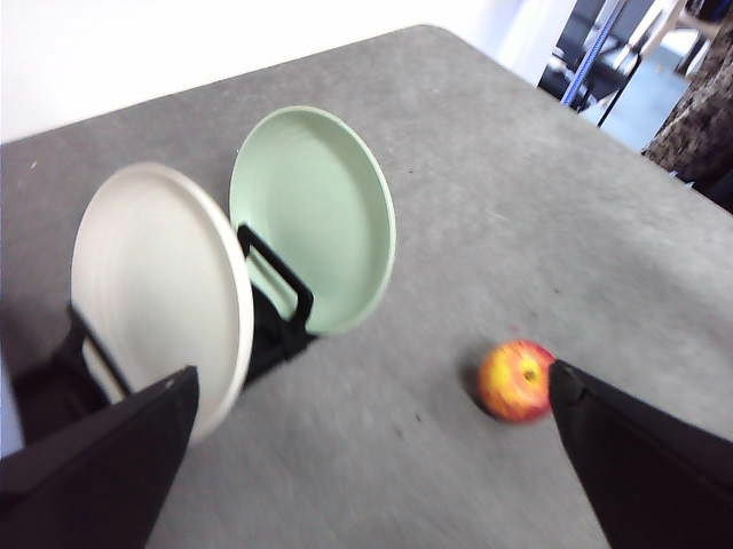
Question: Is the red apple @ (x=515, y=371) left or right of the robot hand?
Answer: right

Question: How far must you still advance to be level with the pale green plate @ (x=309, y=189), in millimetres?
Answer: about 370 mm

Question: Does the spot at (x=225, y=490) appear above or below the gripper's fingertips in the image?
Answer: below

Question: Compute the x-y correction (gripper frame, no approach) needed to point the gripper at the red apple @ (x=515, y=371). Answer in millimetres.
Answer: right by 126 mm, then down by 173 mm

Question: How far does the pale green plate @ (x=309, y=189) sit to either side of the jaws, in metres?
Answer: left by 0.061 m

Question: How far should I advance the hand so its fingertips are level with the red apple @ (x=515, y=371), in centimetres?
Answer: about 29.3 cm

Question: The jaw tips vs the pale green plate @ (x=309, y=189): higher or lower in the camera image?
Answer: lower

